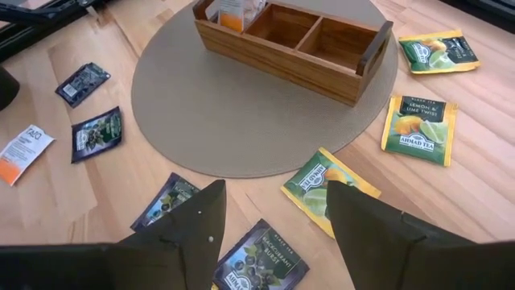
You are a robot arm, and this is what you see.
Q: Toward the wooden tray seen at [311, 47]: must the green-yellow packet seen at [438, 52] shift left or right in the frame?
A: left
Q: Would moving the gripper ahead by 7 in carry its fingertips past the wooden tray seen at [311, 47]?
A: no
